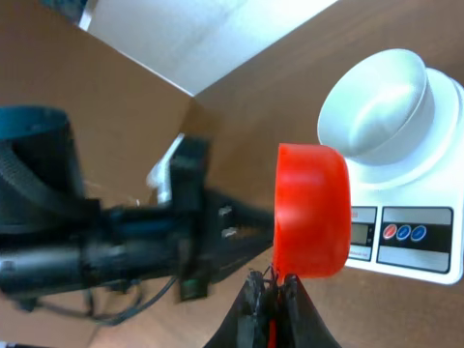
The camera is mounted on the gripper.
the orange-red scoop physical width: 3cm
